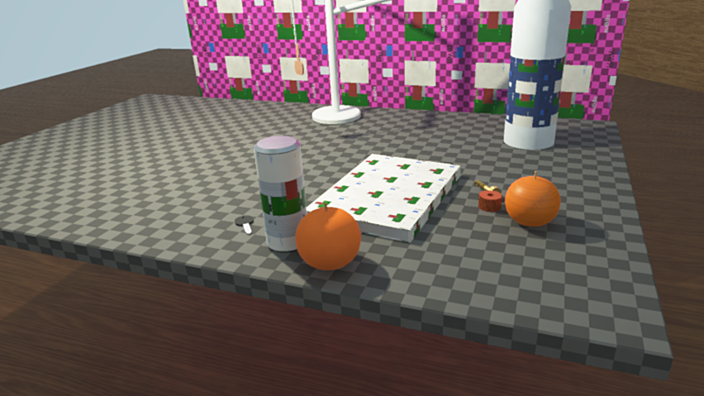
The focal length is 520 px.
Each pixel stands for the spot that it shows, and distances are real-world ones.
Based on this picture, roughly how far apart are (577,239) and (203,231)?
47.6 cm

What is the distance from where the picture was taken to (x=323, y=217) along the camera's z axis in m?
0.562

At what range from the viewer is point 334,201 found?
28.01 inches

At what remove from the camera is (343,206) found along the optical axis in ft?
2.284

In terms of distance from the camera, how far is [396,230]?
2.101ft

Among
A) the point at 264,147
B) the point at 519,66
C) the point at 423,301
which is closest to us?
the point at 423,301

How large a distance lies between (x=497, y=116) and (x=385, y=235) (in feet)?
1.824

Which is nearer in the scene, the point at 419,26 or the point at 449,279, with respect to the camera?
the point at 449,279

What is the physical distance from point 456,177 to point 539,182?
176mm

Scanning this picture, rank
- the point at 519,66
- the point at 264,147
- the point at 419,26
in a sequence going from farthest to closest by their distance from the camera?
the point at 419,26, the point at 519,66, the point at 264,147

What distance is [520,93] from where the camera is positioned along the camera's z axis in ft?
2.863

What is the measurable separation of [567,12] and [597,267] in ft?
1.476

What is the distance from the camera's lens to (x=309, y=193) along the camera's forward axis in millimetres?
783

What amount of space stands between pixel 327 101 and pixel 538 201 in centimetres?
97.5

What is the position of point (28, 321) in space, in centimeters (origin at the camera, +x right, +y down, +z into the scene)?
(-100.1, 38.1, 161.1)

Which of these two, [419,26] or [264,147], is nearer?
[264,147]

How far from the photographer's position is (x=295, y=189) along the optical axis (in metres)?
0.597

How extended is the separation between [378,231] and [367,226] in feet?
0.051

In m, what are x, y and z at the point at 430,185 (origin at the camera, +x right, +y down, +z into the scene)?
(0.112, -0.018, 0.743)

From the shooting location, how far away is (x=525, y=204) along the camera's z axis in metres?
0.626

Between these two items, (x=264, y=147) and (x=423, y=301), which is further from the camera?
(x=264, y=147)

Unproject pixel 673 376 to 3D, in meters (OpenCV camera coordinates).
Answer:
(0.798, 0.444, 1.277)

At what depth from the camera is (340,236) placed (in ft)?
1.818
